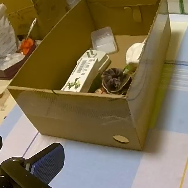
Distance of the spot at x=26, y=98 from the lens, in inches?

14.3

Out of the spot at x=160, y=31 and the spot at x=51, y=3, which one is the farther away?

spot at x=51, y=3

When you look at this picture and think about how far things are from the camera, which would you say is nearer, the spot at x=28, y=14 or the spot at x=51, y=42?

spot at x=51, y=42

Tell me how far into the scene the spot at x=160, y=132 sits, measured from the camera. I need it in inches.

14.7

I'd like to know the distance between the spot at x=160, y=31 and the spot at x=26, y=98. I need it in inches.

10.9

Give me the depth of the spot at x=56, y=157. I need it in inches.

4.6

What's the straight distance from the spot at x=160, y=132 over to the spot at x=51, y=42, in inches?

11.1

Find the distance between the spot at x=28, y=14 and the spot at x=51, y=3. I need it in inches.

8.0

